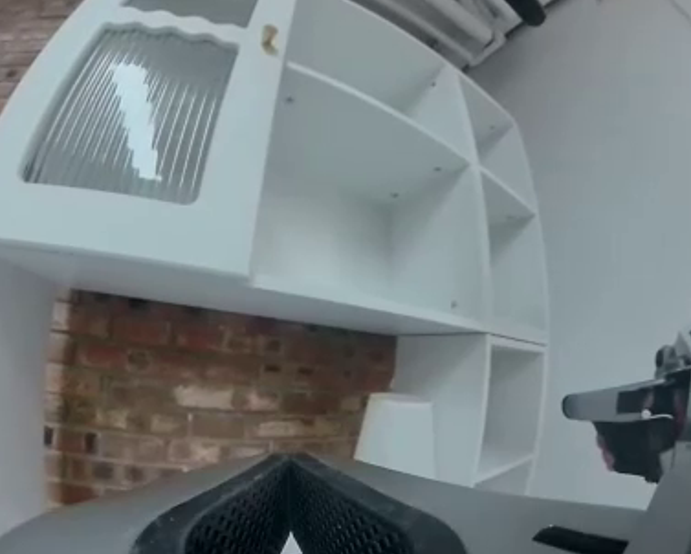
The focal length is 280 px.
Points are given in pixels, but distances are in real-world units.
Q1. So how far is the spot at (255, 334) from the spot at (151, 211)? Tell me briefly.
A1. Just about 0.387 m.

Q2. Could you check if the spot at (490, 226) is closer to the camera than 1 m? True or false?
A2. True.

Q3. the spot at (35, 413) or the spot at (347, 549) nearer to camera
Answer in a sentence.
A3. Pretty sure it's the spot at (347, 549).

